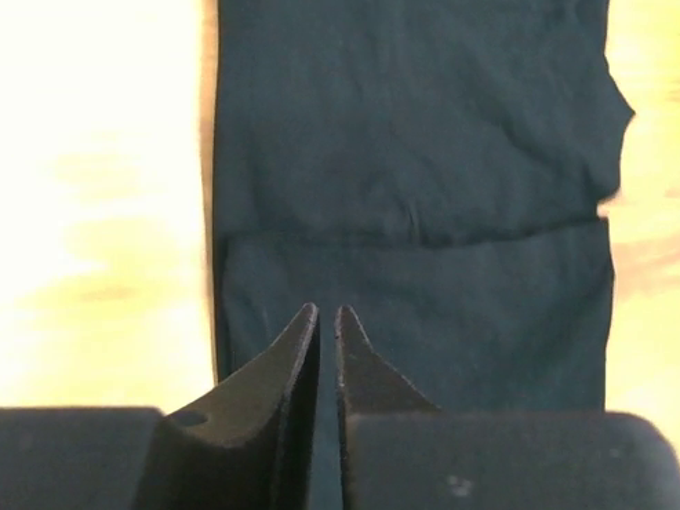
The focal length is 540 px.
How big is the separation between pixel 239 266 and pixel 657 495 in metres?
0.234

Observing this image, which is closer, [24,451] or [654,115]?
[24,451]

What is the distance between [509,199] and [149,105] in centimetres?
20.8

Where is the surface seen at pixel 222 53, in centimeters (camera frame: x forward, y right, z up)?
(23.7, -5.2, 8.9)

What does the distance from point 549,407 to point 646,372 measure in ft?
0.371

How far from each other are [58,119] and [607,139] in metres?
0.330

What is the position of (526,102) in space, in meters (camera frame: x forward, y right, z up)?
(0.324, 0.113, 0.093)

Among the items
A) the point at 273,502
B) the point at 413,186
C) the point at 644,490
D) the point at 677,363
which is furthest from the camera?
the point at 677,363

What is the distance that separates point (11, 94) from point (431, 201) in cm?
20.2

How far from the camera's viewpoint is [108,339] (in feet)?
0.777

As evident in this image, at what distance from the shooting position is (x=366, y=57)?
273 millimetres

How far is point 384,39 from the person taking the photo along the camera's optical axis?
0.277 m

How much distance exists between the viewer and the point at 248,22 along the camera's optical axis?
0.240m

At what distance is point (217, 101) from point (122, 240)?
0.242 ft

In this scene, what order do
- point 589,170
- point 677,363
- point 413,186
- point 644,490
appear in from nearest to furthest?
1. point 644,490
2. point 413,186
3. point 589,170
4. point 677,363

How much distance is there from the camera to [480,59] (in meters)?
0.307

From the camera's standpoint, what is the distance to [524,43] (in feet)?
1.051

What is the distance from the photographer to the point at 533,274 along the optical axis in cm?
33.3

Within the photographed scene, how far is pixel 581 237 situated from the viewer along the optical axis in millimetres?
349

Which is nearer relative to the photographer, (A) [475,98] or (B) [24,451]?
(B) [24,451]

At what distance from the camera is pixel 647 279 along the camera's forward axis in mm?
400

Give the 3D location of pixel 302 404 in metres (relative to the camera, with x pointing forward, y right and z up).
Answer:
(0.105, -0.007, -0.029)

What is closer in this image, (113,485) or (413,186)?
(113,485)
